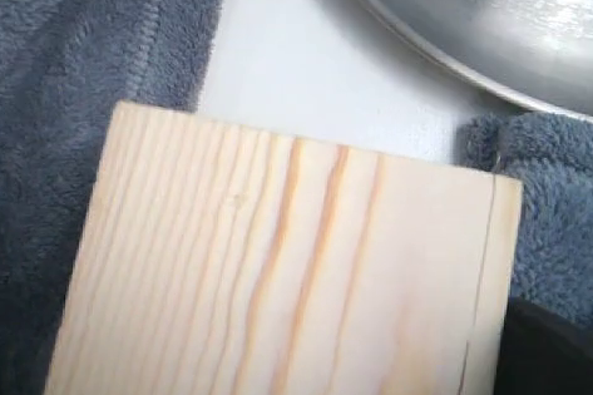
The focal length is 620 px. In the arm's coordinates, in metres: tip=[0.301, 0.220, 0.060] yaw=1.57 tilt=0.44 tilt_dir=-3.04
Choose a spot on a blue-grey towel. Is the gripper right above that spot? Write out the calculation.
Blue-grey towel: at (569, 162)
Spot straight below the gripper: (233, 373)
Gap right in the picture ≈ 0.086 m
Gap up in the picture ≈ 0.048 m
Picture right, in the arm's axes = (cos(yaw), sin(yaw)) = (cos(1.57), sin(1.57)) = (0.001, 1.000)
Picture up, in the arm's axes = (-sin(yaw), cos(yaw)) = (-1.000, 0.001)
Move = gap right × picture right + gap up × picture up = 0.086 × (0.001, 1.000) + 0.048 × (-1.000, 0.001) = (-0.048, 0.086) m
New position = tip + move = (0.301, 0.220) + (-0.048, 0.086) = (0.253, 0.306) m
Length of the move = √((-0.048)² + 0.086²) = 0.098 m
Lined up (within 0.02 m)? 0.098 ≥ 0.02, so no
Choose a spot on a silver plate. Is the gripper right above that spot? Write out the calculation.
Silver plate: at (517, 5)
Spot straight below the gripper: (233, 373)
Gap right in the picture ≈ 0.090 m
Gap up in the picture ≈ 0.105 m
Picture right, in the arm's axes = (cos(yaw), sin(yaw)) = (cos(1.57), sin(1.57)) = (0.001, 1.000)
Picture up, in the arm's axes = (-sin(yaw), cos(yaw)) = (-1.000, 0.001)
Move = gap right × picture right + gap up × picture up = 0.090 × (0.001, 1.000) + 0.105 × (-1.000, 0.001) = (-0.105, 0.090) m
New position = tip + move = (0.301, 0.220) + (-0.105, 0.090) = (0.196, 0.310) m
Length of the move = √((-0.105)² + 0.090²) = 0.138 m
Lined up (within 0.02 m)? 0.138 ≥ 0.02, so no
